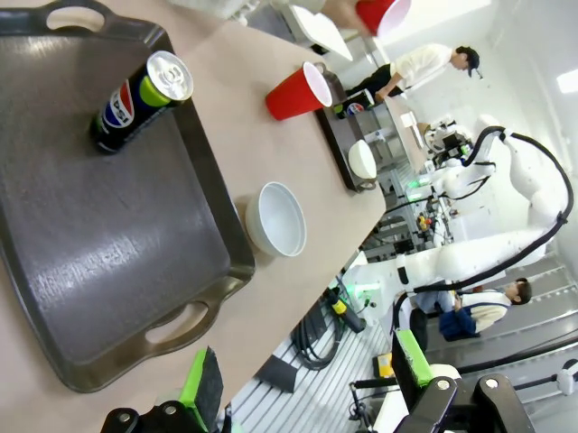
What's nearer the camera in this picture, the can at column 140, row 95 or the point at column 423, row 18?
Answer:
The can at column 140, row 95.
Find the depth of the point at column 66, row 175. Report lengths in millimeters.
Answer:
About 264 mm.
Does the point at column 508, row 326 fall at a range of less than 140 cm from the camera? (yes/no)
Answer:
No.
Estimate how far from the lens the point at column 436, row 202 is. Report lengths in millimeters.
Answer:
About 2721 mm.
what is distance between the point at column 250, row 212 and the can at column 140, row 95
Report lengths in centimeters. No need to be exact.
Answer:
About 23 cm.
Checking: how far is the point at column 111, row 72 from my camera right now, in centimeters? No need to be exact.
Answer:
About 33 cm.
